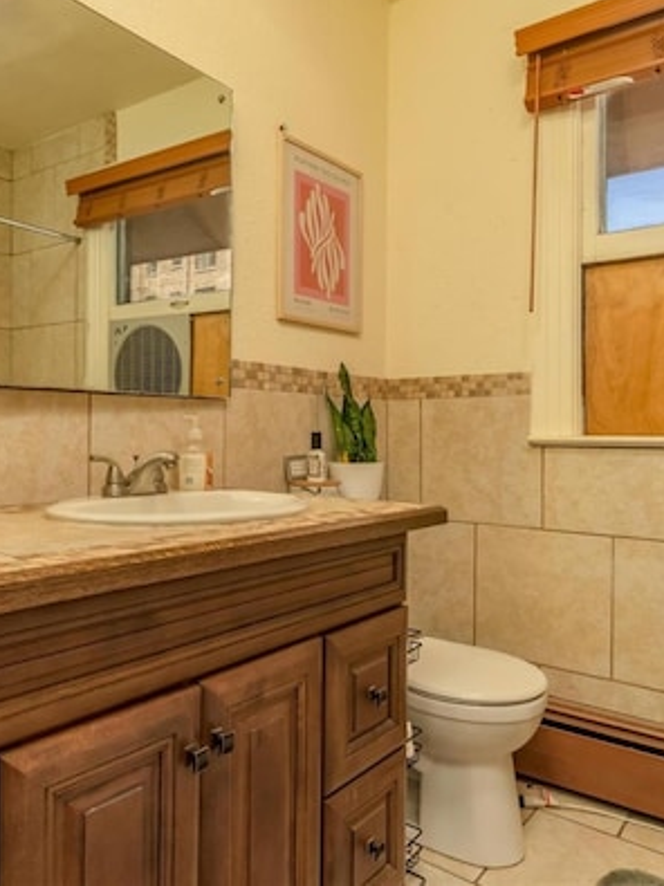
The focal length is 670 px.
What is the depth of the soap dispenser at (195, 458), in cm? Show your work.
Opposite edges: (195, 415), (195, 491)
Actual span ≈ 17.1 cm
Span in the image = 491 - 415 = 76 px
Depth = focal length × actual span / span in the image = 670 × 17.1 / 76 = 150.8 cm
